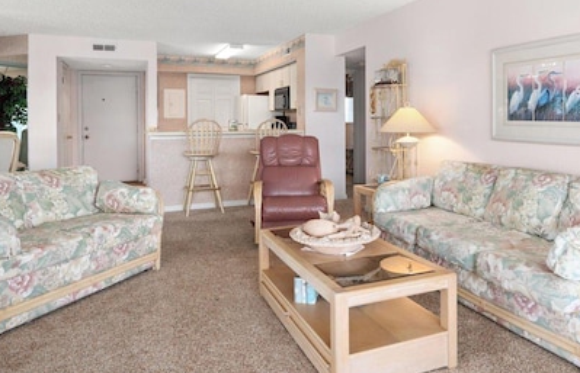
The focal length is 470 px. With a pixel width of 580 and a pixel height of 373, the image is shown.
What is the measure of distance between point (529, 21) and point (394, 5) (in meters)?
1.79

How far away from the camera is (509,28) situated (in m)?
3.36

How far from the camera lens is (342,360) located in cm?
189

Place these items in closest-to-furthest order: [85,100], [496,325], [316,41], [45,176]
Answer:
[496,325], [45,176], [316,41], [85,100]

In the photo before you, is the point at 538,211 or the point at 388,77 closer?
the point at 538,211

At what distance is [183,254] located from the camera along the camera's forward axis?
4.21m

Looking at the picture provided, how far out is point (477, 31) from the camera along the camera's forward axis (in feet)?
12.1

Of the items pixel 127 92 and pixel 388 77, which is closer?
pixel 388 77

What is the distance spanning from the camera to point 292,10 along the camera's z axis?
506 cm

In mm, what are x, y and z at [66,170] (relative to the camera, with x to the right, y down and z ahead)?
(-1703, -131, 3888)

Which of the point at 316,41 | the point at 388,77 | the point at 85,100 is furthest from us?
the point at 85,100

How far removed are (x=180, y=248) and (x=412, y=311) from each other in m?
2.60

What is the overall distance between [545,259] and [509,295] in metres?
0.26

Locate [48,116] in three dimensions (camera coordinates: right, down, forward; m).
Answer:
(-3.15, -0.93, 6.65)

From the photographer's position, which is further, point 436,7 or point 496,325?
point 436,7

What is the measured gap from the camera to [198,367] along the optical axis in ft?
7.31

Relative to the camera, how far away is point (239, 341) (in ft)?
8.10

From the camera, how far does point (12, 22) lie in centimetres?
581

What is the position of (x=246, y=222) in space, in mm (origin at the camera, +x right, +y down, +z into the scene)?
(-471, 402, 5463)

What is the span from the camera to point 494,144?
3.61 meters

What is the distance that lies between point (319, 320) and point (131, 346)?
0.94m

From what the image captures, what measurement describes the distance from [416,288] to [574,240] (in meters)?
0.72

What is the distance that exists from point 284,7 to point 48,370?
3.92 meters
